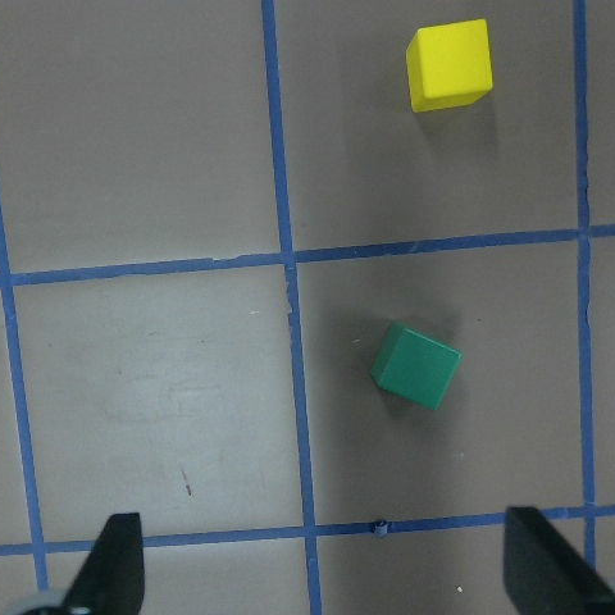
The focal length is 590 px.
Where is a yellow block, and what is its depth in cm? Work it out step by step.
Location: (450, 65)
Endpoints: (406, 71), (491, 60)
Size in the image = sqrt((491 - 406)**2 + (71 - 60)**2) = 86 px
Real size ~ 6.4 cm
Distance from the camera = focal length * real size / size in the image = 590 * 6.4 / 86 = 43.9 cm
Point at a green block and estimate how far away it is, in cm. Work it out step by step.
Location: (417, 365)
Endpoints: (401, 397), (428, 336)
Size in the image = sqrt((428 - 401)**2 + (397 - 336)**2) = 67 px
Real size ~ 5.0 cm
Distance from the camera = focal length * real size / size in the image = 590 * 5.0 / 67 = 44.0 cm
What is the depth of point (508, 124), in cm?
47.7
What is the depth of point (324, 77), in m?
0.476
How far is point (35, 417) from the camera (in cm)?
51.3
